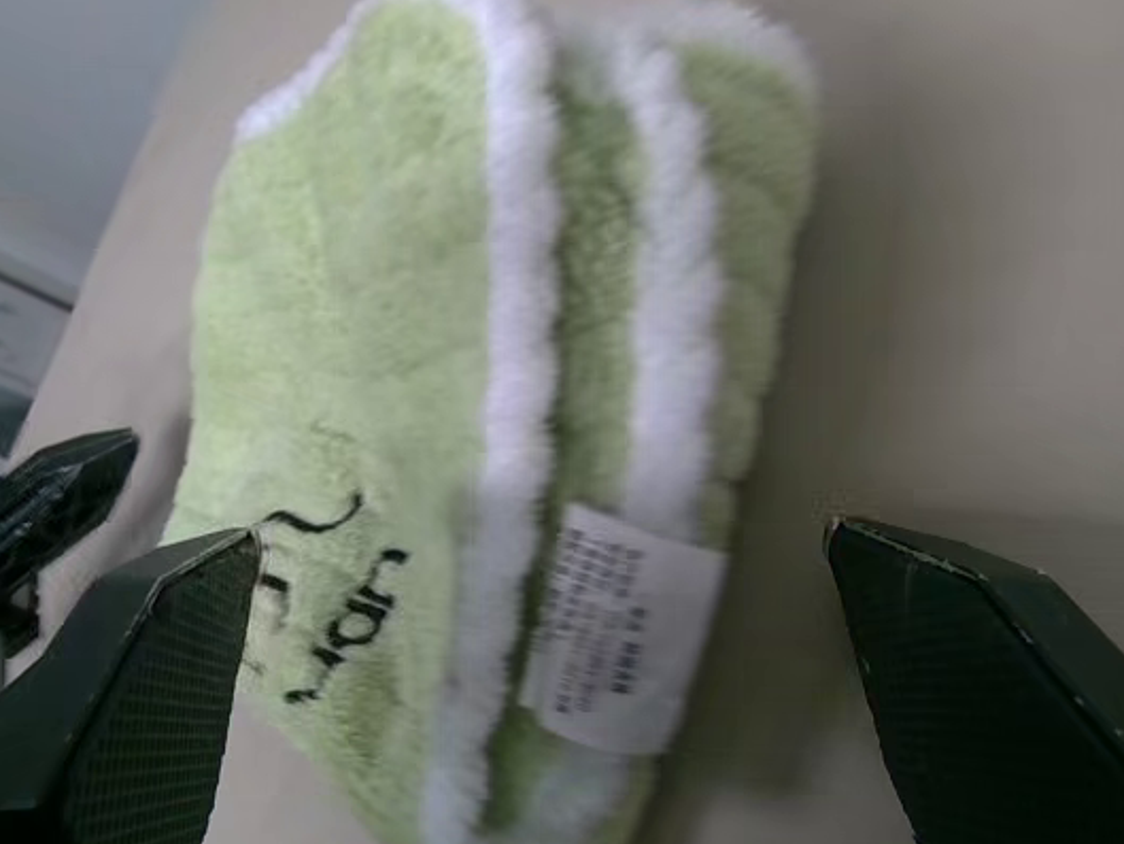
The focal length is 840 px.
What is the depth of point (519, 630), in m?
0.09
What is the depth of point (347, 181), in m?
0.12
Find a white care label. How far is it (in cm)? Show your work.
Position in the image: (627, 623)
Endpoints: (584, 742), (648, 535)
Size in pixels = √((648 - 584)² + (742 - 535)²) = 217 px
Actual size ≈ 2.5 cm
Distance = focal length · actual size / size in pixels = 840 · 2.5 / 217 = 9.7 cm
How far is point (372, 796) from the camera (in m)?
0.11
